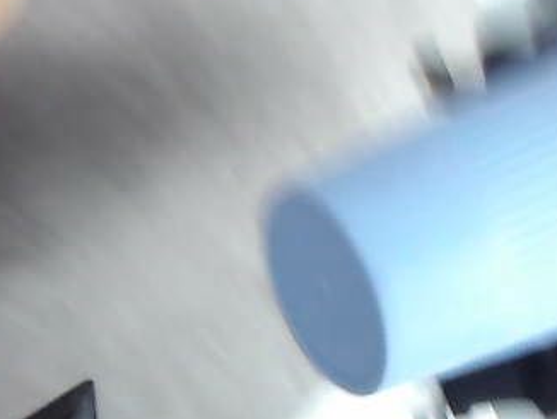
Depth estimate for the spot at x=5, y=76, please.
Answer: 32.3 centimetres
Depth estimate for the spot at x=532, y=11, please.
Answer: 24.5 centimetres
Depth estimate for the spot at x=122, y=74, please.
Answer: 37.5 centimetres
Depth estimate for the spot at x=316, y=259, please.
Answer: 14.7 centimetres
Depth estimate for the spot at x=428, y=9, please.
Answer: 72.3 centimetres
